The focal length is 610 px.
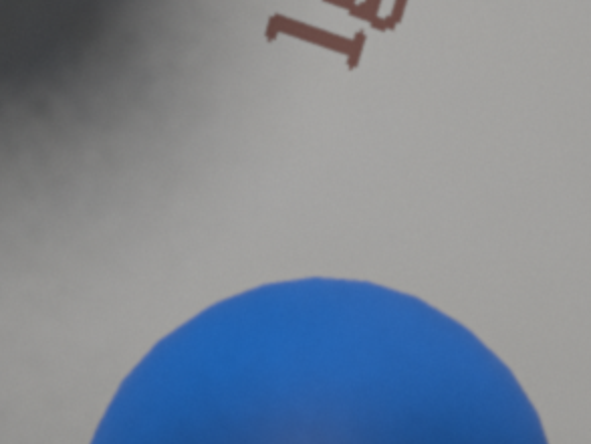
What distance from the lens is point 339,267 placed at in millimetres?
117

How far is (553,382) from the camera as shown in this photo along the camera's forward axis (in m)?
0.11

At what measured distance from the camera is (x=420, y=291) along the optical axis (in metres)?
0.12

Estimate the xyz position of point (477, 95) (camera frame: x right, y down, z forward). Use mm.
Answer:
(34, -22, 116)

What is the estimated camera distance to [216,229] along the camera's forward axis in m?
0.12

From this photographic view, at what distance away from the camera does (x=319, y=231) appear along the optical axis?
0.12 meters

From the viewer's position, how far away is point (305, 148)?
0.386 ft

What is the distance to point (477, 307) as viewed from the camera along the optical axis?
0.12 m

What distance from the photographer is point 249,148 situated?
4.66 inches

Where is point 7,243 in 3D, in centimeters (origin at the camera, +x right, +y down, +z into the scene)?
(-5.3, 0.5, 12.1)

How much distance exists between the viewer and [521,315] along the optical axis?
114 mm
